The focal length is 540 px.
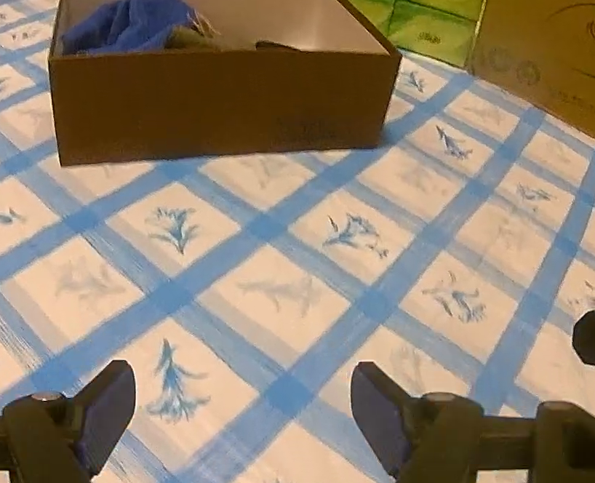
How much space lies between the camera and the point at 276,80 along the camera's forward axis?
0.498 meters

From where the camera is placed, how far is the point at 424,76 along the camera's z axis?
0.755m

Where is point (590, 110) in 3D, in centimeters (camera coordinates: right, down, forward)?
(43.8, -19.1, 70.3)

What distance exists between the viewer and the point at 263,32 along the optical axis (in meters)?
0.708

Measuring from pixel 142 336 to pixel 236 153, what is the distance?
0.237 metres

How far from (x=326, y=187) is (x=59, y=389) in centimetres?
31.6

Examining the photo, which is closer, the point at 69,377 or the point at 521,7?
the point at 69,377

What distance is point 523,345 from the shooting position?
1.404ft

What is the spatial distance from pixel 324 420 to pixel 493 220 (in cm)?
29.9

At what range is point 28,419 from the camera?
8.3 centimetres

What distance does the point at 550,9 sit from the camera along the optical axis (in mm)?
666

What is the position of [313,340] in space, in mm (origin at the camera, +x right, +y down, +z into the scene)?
(13, 73, 401)

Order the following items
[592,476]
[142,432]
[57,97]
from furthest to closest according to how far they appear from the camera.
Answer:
1. [57,97]
2. [142,432]
3. [592,476]

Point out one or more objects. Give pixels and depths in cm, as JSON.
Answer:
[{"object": "brown box", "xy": [220, 97], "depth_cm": 49.3}]

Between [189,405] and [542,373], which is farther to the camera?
[542,373]

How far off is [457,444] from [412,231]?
43.4 cm

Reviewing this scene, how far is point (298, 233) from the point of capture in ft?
1.578

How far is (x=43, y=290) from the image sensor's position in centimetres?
38.8
